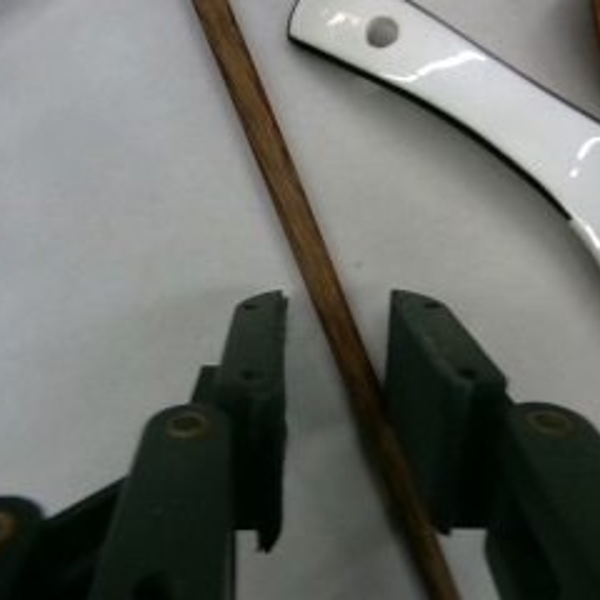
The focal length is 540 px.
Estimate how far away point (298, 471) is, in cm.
10.9
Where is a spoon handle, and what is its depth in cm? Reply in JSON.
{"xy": [378, 33], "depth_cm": 10.6}
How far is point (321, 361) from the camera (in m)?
0.110
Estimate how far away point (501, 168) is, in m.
0.112
